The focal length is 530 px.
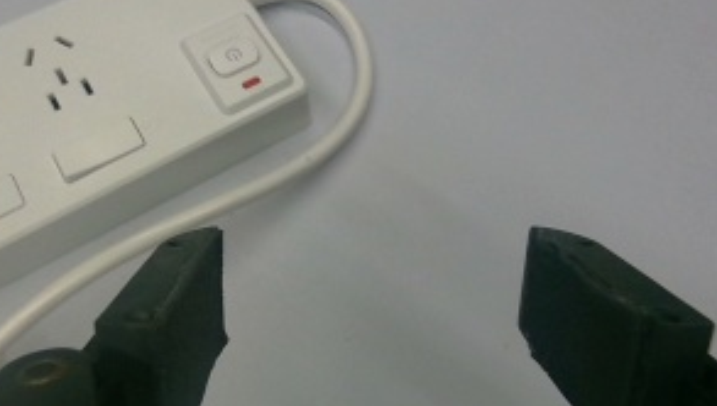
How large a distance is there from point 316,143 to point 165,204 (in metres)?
0.062

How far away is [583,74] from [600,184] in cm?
5.3

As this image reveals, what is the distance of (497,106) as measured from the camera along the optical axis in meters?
0.229

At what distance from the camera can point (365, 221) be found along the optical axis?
20.3 centimetres

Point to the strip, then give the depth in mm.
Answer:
(15, 169), 175 mm

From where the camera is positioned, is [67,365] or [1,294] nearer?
[67,365]

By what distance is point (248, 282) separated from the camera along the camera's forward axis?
7.45 inches

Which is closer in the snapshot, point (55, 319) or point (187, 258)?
point (187, 258)

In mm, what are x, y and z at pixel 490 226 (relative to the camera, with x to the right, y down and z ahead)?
(50, 9, 206)

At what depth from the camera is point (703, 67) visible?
24.4 cm

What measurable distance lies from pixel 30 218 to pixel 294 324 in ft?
0.312

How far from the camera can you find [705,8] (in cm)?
25.8

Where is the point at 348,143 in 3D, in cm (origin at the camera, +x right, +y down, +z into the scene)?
(-0.4, -2.4, 21.6)

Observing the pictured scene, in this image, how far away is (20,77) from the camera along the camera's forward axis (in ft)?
0.623

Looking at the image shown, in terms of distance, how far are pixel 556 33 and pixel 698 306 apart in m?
0.129

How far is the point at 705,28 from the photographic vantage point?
0.253 m

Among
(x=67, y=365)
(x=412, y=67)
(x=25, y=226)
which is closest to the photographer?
(x=67, y=365)

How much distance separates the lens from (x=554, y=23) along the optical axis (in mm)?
250
